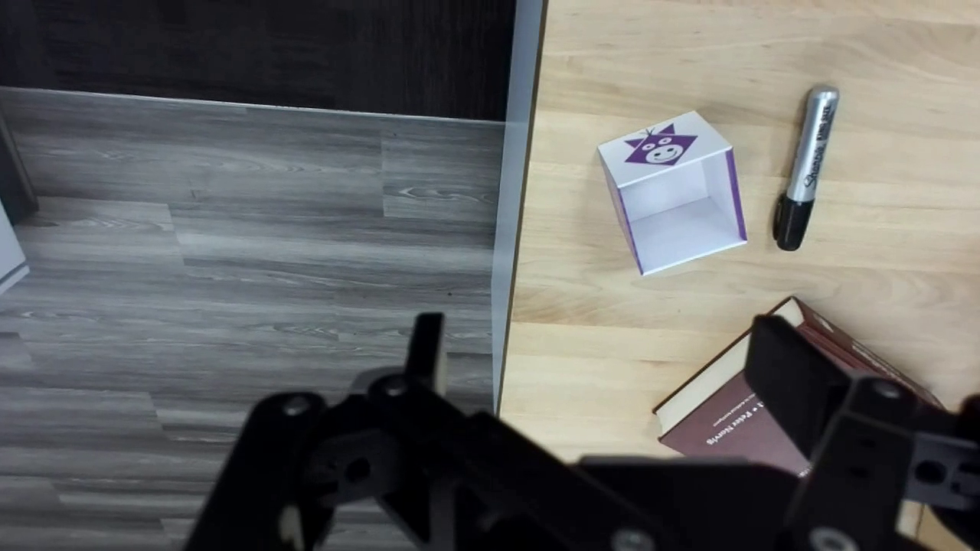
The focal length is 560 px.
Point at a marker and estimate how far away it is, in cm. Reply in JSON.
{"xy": [806, 168], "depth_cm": 45.4}
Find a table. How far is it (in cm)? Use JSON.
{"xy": [567, 374], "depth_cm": 60.0}
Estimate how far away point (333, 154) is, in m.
1.39
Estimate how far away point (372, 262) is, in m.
1.57
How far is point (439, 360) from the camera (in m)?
0.13
